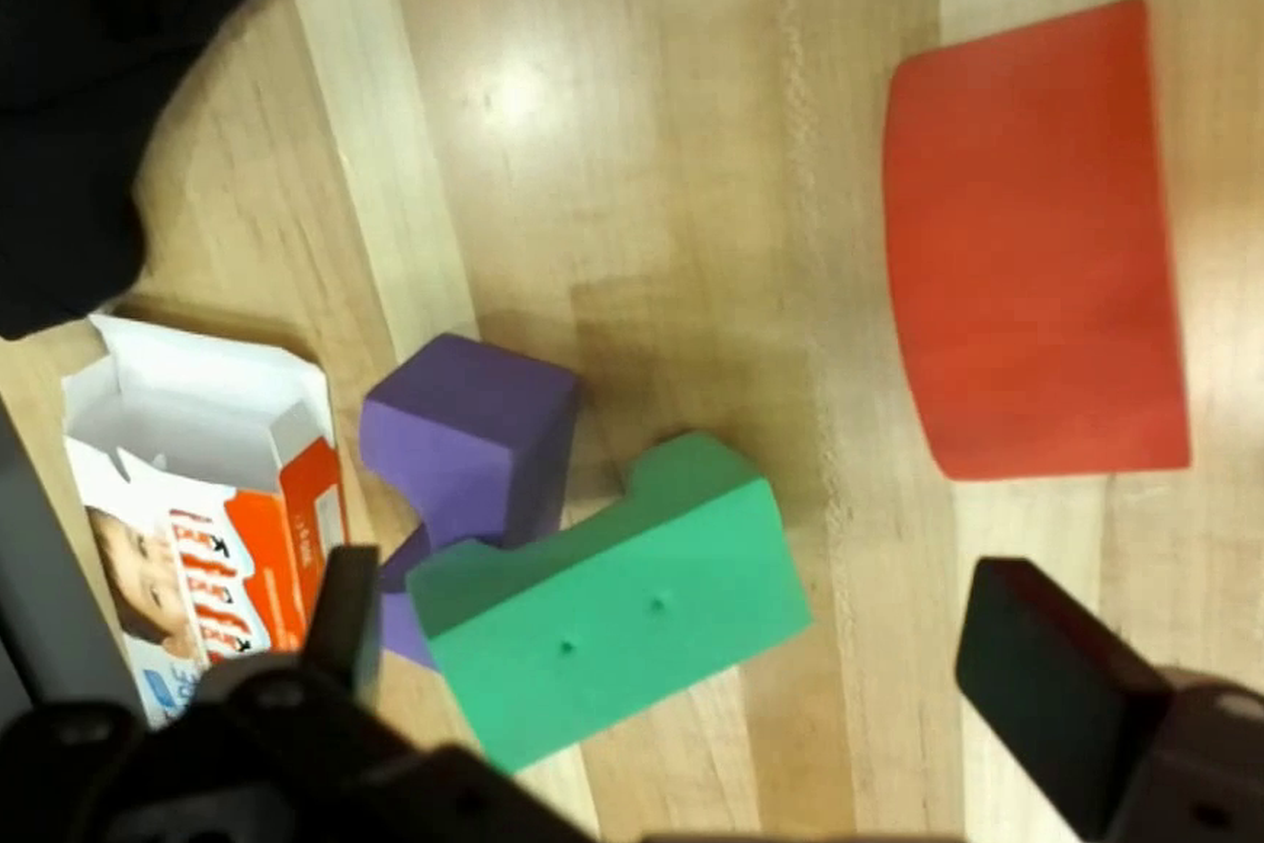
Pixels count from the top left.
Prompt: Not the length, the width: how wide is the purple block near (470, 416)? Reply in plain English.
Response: The width of the purple block near (470, 416) is 5.0 centimeters.

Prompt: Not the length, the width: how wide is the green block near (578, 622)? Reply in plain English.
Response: The width of the green block near (578, 622) is 3.9 centimeters.

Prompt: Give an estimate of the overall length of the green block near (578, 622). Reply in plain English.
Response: The actual length of the green block near (578, 622) is close to 7.2 centimeters.

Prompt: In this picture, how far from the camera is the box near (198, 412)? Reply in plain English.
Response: Looking through the camera, the box near (198, 412) is about 31.4 centimeters away.

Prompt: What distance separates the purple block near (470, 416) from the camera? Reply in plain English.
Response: The estimated depth of the purple block near (470, 416) from the camera is 23.0 centimeters.

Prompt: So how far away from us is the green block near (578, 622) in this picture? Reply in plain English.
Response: The green block near (578, 622) appears at a camera distance of 20.7 centimeters.

